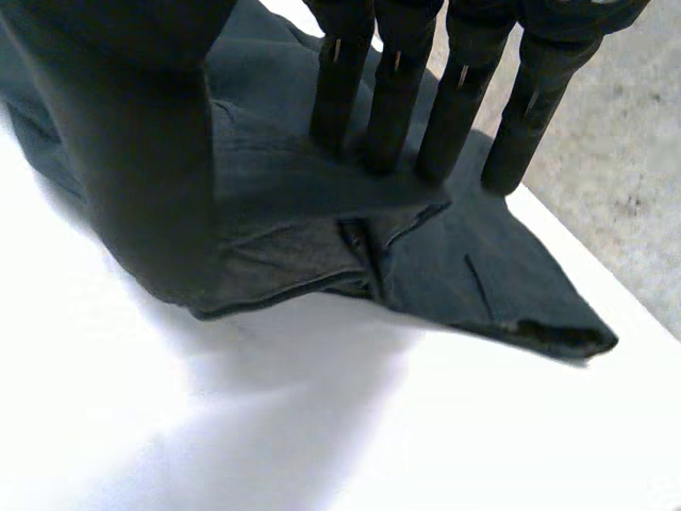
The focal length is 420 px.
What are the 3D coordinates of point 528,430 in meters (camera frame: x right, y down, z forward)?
(0.098, 0.091, 0.212)

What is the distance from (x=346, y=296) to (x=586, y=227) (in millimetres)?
442

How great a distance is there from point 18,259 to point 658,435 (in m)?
0.37

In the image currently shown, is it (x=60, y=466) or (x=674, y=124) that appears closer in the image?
(x=60, y=466)

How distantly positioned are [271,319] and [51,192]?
106 millimetres

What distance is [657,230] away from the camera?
0.47m

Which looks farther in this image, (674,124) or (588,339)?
(674,124)

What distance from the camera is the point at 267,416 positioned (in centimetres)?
15.4

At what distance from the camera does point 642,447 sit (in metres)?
0.25

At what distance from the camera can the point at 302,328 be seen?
0.19 metres

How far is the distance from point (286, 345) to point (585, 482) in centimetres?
17.0

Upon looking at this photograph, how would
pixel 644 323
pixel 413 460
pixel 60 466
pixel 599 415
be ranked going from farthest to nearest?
pixel 644 323 > pixel 599 415 > pixel 413 460 > pixel 60 466

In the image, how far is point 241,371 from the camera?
0.16m

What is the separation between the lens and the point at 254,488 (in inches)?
5.40

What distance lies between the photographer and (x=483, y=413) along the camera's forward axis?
20.6cm

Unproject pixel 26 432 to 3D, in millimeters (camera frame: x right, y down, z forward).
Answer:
(-90, 53, 121)

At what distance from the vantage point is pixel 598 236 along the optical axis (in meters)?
0.52

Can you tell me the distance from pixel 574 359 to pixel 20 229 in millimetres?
309

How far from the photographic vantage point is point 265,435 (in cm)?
15.0

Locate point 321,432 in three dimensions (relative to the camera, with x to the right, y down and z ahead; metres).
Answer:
(-0.006, 0.069, 0.159)

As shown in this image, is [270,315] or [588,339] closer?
[270,315]

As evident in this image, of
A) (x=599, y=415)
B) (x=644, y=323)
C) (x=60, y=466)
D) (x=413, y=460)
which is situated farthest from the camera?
(x=644, y=323)

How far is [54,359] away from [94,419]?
0.03 m
